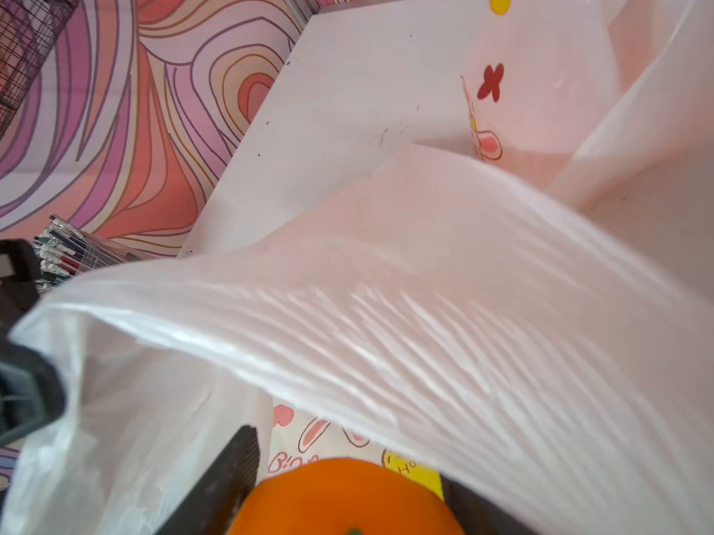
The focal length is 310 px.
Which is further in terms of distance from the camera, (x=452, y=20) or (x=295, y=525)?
(x=452, y=20)

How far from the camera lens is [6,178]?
1.344 ft

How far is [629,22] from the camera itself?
14.5 cm

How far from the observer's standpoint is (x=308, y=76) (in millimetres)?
521

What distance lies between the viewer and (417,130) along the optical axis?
0.363 meters

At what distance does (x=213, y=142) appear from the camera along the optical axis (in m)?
0.587

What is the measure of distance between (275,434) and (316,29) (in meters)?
0.612

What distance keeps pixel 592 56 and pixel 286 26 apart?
622 mm

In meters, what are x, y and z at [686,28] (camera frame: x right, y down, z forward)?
(0.136, -0.092, 0.134)

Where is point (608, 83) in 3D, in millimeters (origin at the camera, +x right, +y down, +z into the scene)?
(126, -86, 160)

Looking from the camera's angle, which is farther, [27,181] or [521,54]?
[27,181]

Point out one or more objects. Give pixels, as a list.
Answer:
- orange (348, 503)

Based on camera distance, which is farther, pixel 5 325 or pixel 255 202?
pixel 255 202

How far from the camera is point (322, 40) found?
1.767ft

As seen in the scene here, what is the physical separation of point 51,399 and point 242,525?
61mm

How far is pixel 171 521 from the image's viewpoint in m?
0.059

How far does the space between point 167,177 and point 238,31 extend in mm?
278

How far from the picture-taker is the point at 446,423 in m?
0.100
